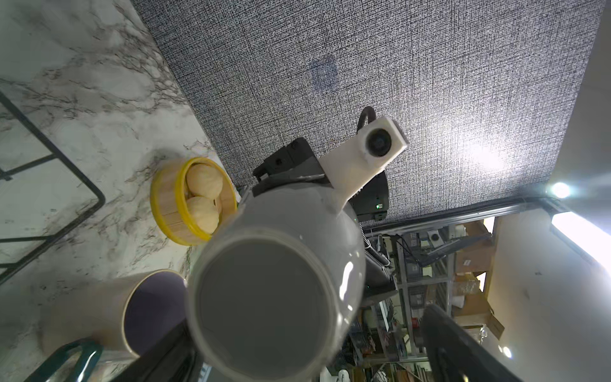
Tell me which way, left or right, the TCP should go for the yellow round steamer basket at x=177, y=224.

left

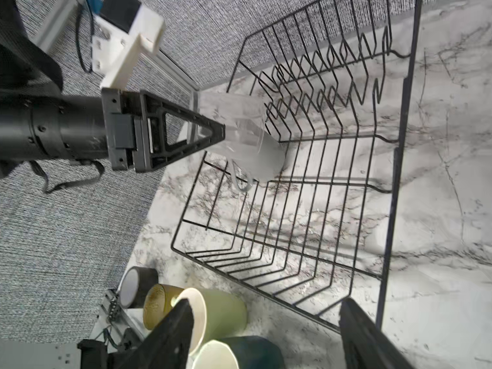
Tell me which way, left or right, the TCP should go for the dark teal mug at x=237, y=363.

left

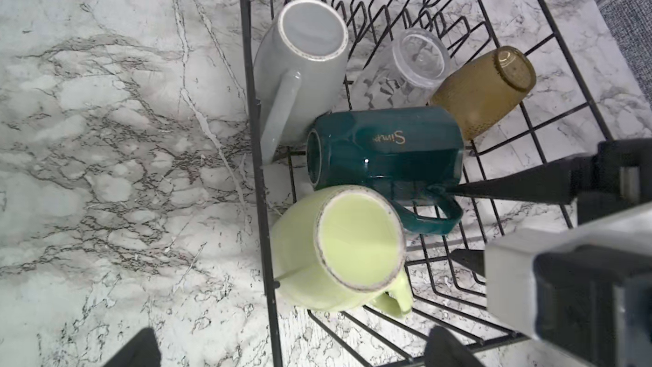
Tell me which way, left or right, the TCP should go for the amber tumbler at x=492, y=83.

right

